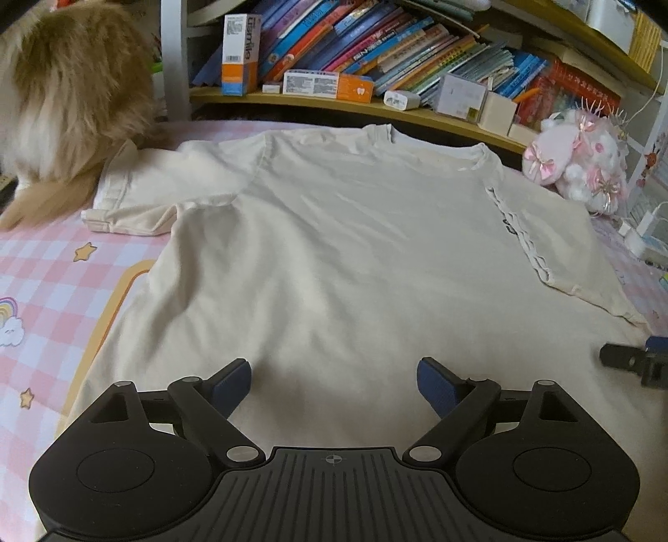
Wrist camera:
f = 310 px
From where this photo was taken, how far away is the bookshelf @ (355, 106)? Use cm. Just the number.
43.7
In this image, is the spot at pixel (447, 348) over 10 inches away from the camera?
no
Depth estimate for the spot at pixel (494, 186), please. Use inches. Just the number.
14.7
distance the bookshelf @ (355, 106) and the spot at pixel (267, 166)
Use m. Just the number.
0.215
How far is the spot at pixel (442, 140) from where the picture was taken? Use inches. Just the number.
18.7
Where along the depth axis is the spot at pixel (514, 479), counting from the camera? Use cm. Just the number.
4.6
